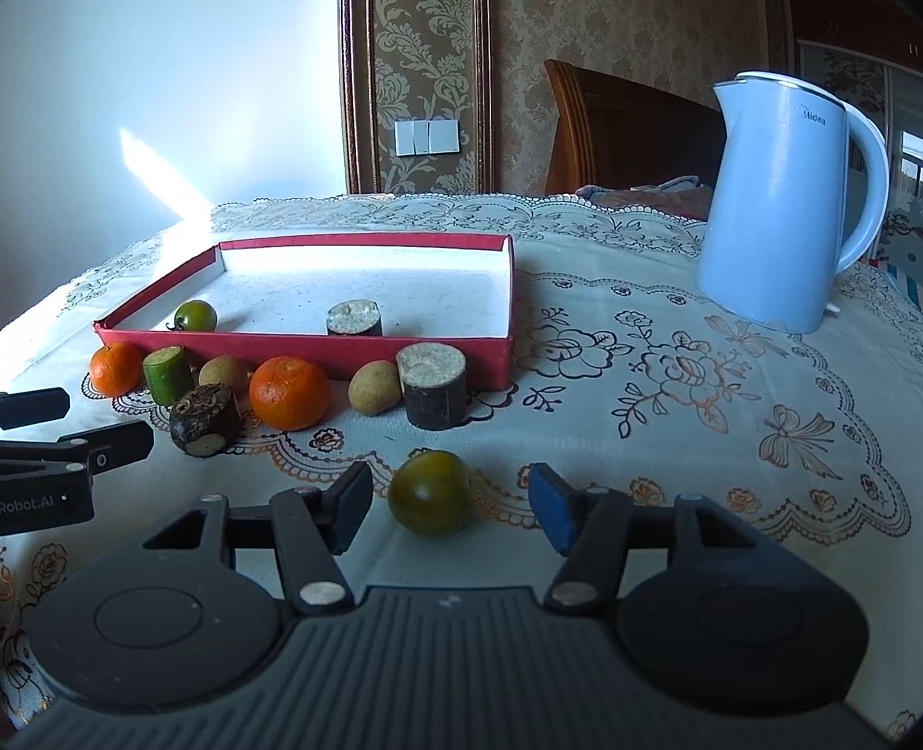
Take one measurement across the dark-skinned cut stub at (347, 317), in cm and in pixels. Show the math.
Physical size: about 3.3 cm
Opposite edges: (327, 317), (381, 317)
Size in the image = 381 - 327 = 54 px
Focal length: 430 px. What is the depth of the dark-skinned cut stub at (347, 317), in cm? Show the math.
Distance from the camera = focal length * physical size / size in the image = 430 * 3.3 / 54 = 26.3 cm
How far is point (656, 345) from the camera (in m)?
0.28
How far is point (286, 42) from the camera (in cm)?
73.2
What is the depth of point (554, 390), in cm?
23.9
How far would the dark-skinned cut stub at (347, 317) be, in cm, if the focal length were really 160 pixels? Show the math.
Distance from the camera = focal length * physical size / size in the image = 160 * 3.3 / 54 = 9.8 cm
